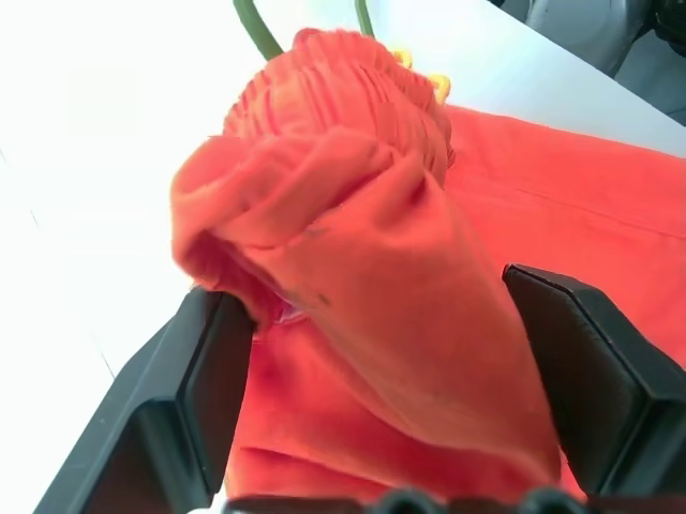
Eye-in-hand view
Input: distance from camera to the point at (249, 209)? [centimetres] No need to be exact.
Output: 7 cm
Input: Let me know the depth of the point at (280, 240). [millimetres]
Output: 67 mm
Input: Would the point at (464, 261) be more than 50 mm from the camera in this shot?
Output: yes
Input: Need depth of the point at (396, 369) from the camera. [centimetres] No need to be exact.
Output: 7 cm
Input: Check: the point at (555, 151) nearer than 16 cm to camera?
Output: no
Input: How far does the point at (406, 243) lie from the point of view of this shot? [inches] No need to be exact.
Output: 3 in
